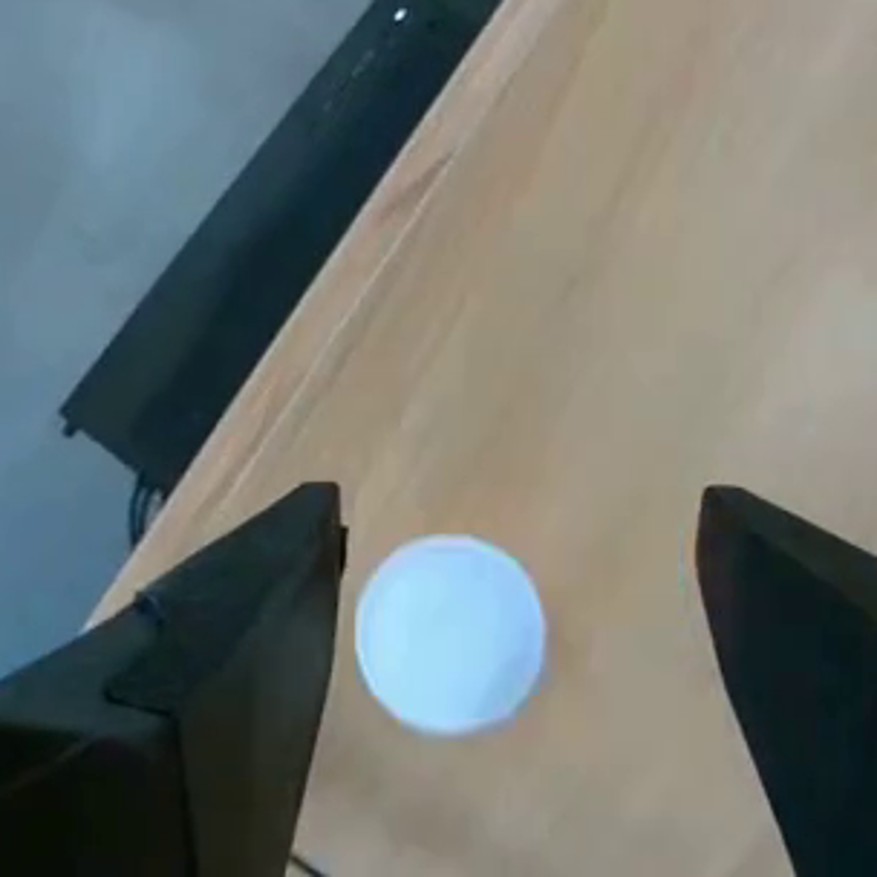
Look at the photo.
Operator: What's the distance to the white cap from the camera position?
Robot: 12.7 centimeters
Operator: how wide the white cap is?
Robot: 2.5 centimeters
